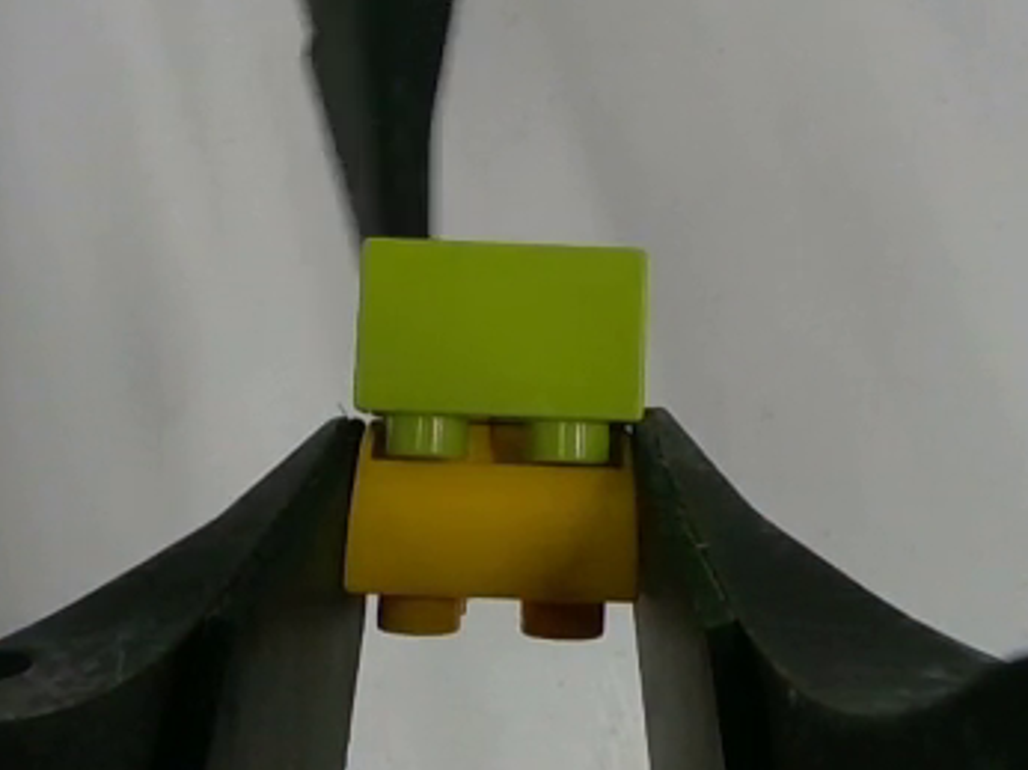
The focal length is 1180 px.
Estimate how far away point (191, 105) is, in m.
0.489
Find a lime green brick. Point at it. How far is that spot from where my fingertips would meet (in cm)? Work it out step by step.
Where the fingertips would meet: pixel (502, 443), depth ≈ 14.9 cm
Lime green brick: pixel (473, 328), depth ≈ 13.1 cm
Forward = object depth - fingertip depth = 13.1 - 14.9 = -1.8 cm
Right of the fingertips ≈ -0.3 cm
Down from the fingertips ≈ -1.5 cm
Distance = √(forward² + right² + down²) = √((-1.8)² + (-0.3)² + (-1.5)²) = 2.4 cm
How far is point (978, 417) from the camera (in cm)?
48.2
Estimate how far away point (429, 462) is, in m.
0.131
